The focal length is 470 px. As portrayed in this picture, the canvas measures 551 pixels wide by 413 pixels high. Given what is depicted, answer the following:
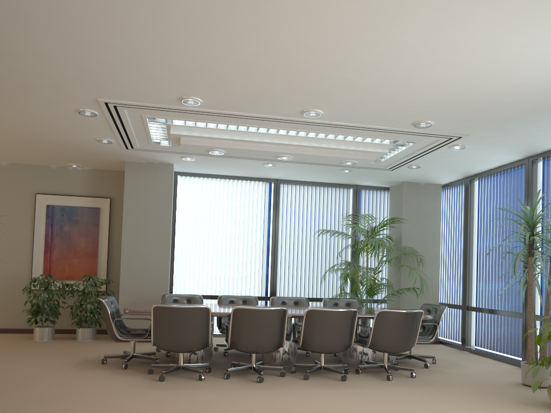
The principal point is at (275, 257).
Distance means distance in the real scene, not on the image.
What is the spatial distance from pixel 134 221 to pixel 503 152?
228 inches

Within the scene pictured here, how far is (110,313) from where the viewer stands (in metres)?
5.79

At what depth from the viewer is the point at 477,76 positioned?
421cm

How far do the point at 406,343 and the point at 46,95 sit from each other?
16.3ft

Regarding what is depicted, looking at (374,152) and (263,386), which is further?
(374,152)

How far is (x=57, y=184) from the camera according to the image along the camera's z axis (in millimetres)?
8631

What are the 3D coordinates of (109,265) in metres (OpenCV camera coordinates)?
(-3.07, 0.16, 8.77)

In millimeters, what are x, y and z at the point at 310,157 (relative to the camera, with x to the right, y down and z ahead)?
(481, -1381, 6573)

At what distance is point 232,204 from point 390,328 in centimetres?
444

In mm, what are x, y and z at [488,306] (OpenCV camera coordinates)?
(3533, 826, 7859)

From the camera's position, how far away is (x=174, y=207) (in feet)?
28.7

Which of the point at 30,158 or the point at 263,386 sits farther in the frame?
the point at 30,158

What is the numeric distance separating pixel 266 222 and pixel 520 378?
5.06 m

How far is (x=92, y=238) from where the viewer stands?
868cm

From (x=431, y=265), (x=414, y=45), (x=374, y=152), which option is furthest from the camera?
(x=431, y=265)

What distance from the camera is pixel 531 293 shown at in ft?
18.4

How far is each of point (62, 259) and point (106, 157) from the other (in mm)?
2118

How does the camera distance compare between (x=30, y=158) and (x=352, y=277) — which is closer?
(x=30, y=158)

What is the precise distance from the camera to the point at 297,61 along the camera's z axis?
159 inches

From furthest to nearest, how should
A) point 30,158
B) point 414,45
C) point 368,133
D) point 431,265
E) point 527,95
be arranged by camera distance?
point 431,265
point 30,158
point 368,133
point 527,95
point 414,45

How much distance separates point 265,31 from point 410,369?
4.26 metres

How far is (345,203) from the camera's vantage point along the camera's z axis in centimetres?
949

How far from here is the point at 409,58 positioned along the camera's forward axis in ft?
12.8
